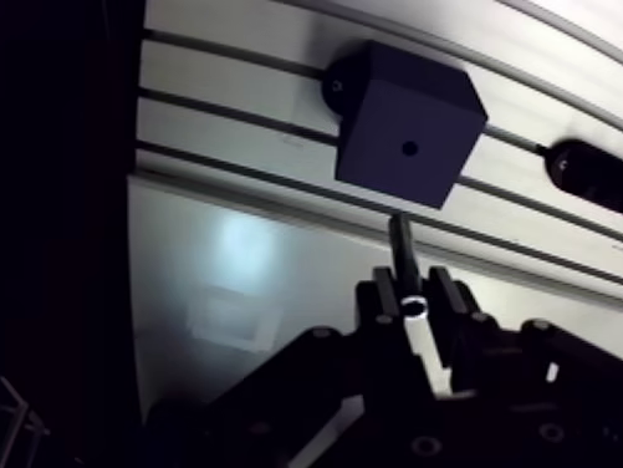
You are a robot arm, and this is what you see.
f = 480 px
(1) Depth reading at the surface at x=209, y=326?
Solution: 516 mm
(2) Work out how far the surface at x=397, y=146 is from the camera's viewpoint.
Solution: 282 mm
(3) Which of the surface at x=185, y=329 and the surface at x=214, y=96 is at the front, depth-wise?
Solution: the surface at x=214, y=96
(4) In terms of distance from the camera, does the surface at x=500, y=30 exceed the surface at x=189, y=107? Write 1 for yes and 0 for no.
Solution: 0
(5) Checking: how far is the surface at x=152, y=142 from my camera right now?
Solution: 380 mm
